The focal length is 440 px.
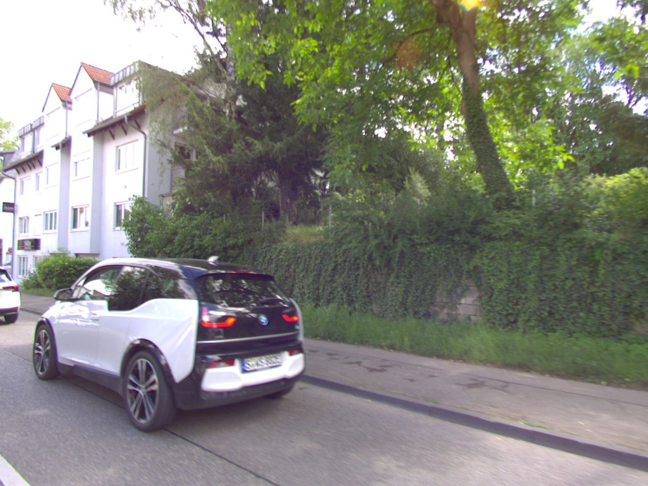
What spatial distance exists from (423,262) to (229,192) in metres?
5.53

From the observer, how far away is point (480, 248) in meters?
8.79

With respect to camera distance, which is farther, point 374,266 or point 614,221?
point 374,266

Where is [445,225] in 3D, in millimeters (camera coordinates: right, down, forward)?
(2529, -356, 9165)

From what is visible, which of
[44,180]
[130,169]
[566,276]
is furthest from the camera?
[44,180]

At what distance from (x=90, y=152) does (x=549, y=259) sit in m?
20.9

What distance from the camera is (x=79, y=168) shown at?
72.9 ft

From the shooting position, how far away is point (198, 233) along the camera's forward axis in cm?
1356

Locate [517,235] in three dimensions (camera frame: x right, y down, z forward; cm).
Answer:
(366, -14, 839)

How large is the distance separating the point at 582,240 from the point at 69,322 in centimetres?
1113

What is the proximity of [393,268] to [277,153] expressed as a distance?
13.8 feet

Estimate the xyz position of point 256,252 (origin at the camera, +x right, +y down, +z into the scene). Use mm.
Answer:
(-1932, 256, 12419)

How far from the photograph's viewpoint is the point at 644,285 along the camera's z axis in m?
7.09

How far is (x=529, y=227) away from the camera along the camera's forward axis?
8258 millimetres

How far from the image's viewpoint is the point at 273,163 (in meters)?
13.0

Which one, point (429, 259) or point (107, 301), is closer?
point (429, 259)

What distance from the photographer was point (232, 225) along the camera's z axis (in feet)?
41.8

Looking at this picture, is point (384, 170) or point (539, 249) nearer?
point (539, 249)

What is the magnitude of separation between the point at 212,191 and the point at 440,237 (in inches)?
221

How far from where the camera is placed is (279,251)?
1188cm

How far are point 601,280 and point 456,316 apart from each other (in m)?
2.58

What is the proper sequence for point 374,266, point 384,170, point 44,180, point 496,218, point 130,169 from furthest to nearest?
1. point 44,180
2. point 130,169
3. point 384,170
4. point 374,266
5. point 496,218

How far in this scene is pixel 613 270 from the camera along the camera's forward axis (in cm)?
731
